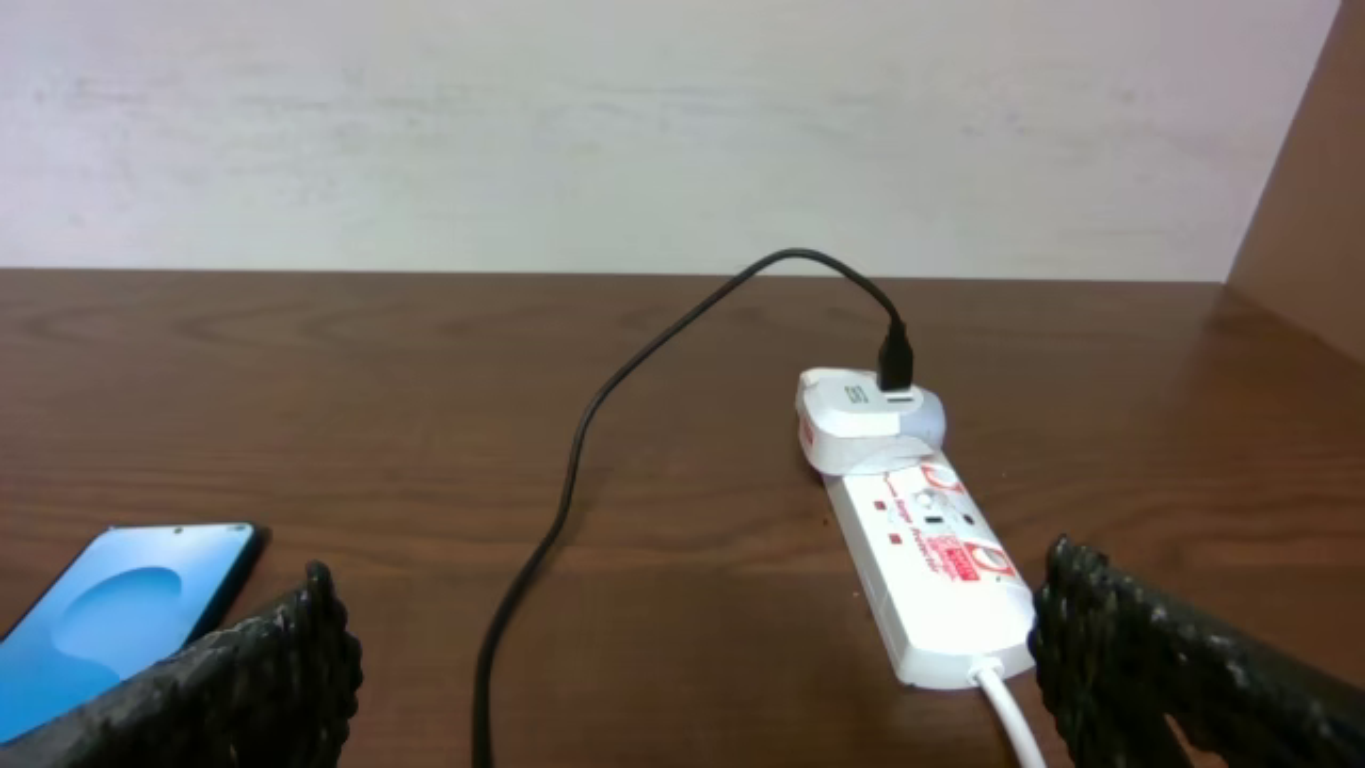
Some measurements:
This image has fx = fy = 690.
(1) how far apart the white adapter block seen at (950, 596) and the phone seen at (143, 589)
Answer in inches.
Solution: 13.4
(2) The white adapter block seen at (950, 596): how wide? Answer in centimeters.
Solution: 6.4
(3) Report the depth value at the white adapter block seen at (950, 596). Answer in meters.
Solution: 0.282
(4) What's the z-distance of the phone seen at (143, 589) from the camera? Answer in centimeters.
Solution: 29.5
